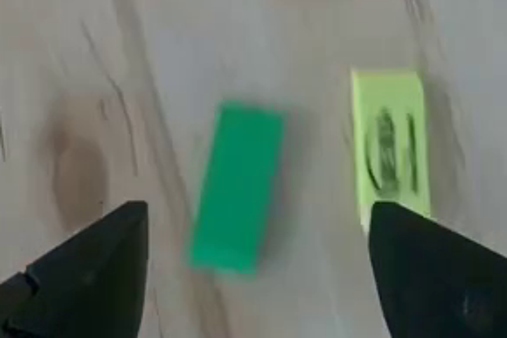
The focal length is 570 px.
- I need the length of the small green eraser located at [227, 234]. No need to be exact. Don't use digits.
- forty-nine millimetres
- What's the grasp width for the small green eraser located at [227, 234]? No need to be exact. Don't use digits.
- twenty millimetres
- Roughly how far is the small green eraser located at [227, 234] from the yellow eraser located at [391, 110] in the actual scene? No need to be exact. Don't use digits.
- sixty-two millimetres
